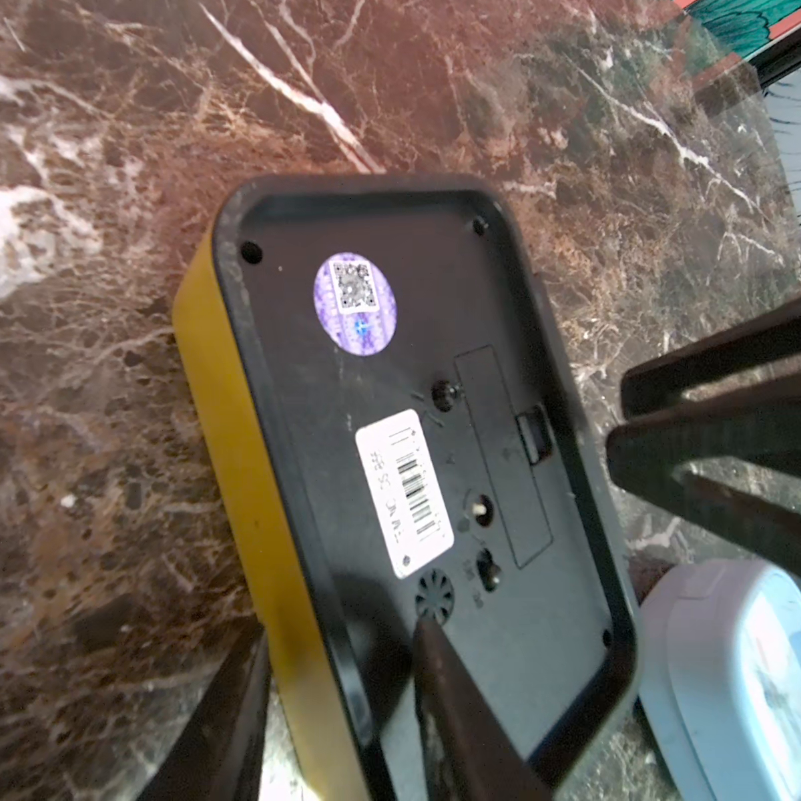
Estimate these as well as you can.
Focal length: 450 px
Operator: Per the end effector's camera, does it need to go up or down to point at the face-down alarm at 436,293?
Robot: up
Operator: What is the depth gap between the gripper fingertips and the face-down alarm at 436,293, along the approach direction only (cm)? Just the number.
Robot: 5.7
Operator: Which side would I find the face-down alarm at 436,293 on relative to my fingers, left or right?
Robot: right
